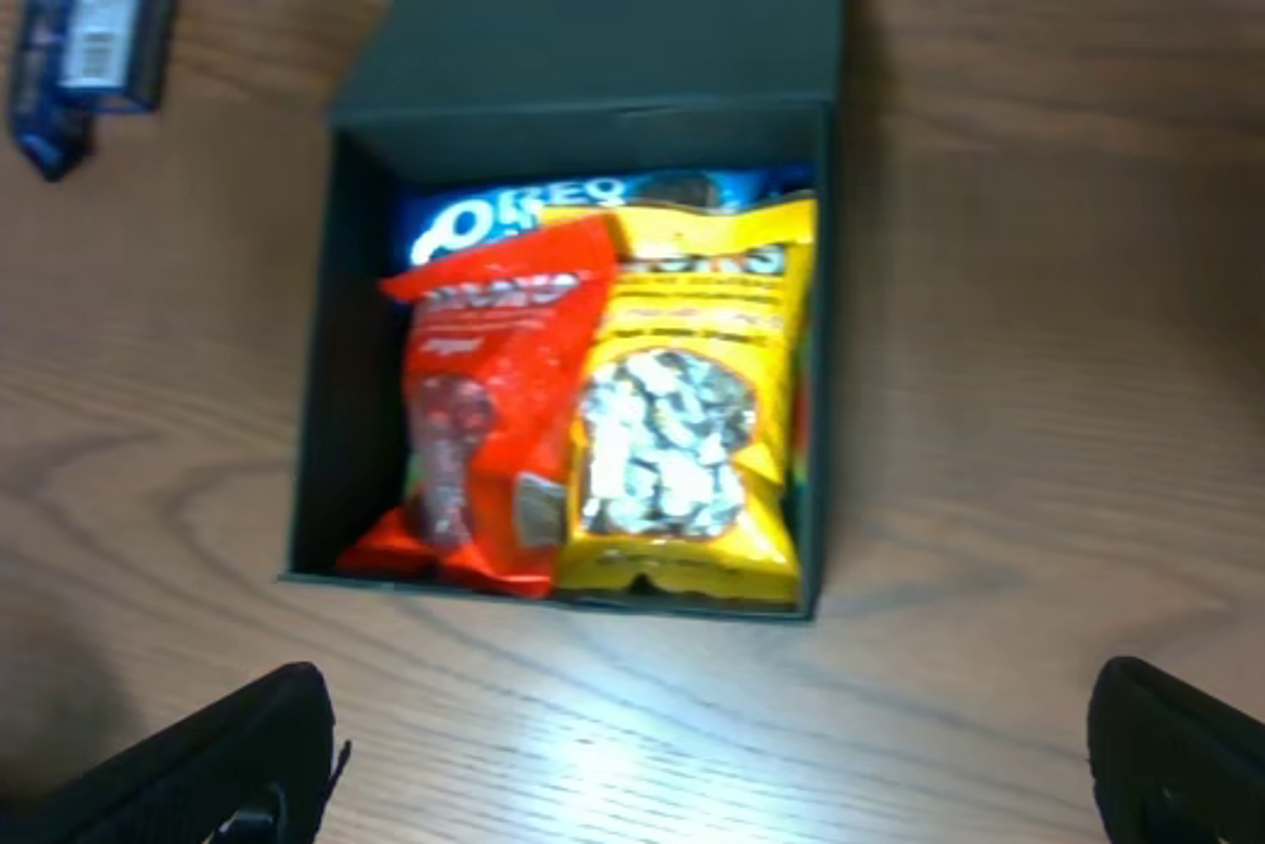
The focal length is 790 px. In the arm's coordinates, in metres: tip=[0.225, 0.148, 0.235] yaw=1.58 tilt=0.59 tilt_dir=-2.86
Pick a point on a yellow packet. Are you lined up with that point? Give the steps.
Yellow packet: pixel (682, 424)
Where the gripper would land: (790, 609)
Gap right in the picture ≈ -0.042 m
Gap up in the picture ≈ 0.065 m
Picture right, in the arm's axes = (cos(yaw), sin(yaw)) = (cos(1.58), sin(1.58)) = (-0.009, 1.000)
Picture up, in the arm's axes = (-sin(yaw), cos(yaw)) = (-1.000, -0.009)
Move = gap right × picture right + gap up × picture up = -0.042 × (-0.009, 1.000) + 0.065 × (-1.000, -0.009) = (-0.065, -0.043) m
Goal = tip + move = (0.225, 0.148) + (-0.065, -0.043) = (0.160, 0.105) m
Distance to move = √((-0.065)² + (-0.043)²) = 0.078 m
Lined up (within 0.02 m)? 0.078 ≥ 0.02, so no
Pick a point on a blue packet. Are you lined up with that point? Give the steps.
Blue packet: pixel (453, 220)
Where the gripper would land: (790, 609)
Gap right in the picture ≈ -0.144 m
Gap up in the picture ≈ 0.157 m
Picture right, in the arm's axes = (cos(yaw), sin(yaw)) = (cos(1.58), sin(1.58)) = (-0.009, 1.000)
Picture up, in the arm's axes = (-sin(yaw), cos(yaw)) = (-1.000, -0.009)
Move = gap right × picture right + gap up × picture up = -0.144 × (-0.009, 1.000) + 0.157 × (-1.000, -0.009) = (-0.156, -0.145) m
Goal = tip + move = (0.225, 0.148) + (-0.156, -0.145) = (0.069, 0.003) m
Distance to move = √((-0.156)² + (-0.145)²) = 0.213 m
Lined up (within 0.02 m)? 0.213 ≥ 0.02, so no
